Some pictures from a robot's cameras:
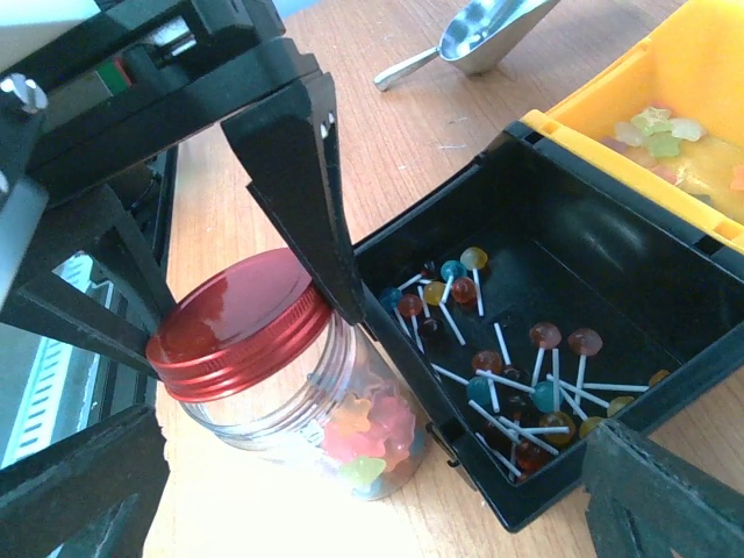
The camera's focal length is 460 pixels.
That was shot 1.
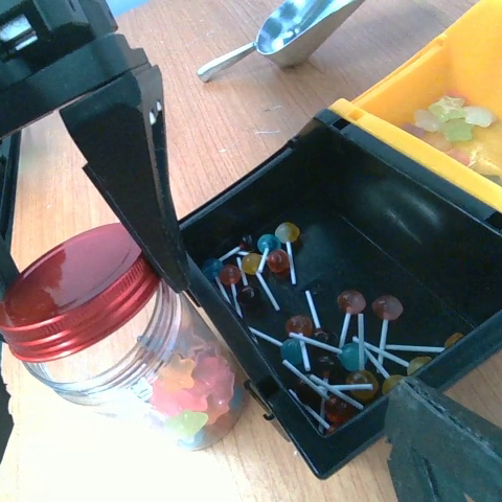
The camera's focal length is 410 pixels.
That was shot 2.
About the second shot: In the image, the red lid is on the left.
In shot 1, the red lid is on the left.
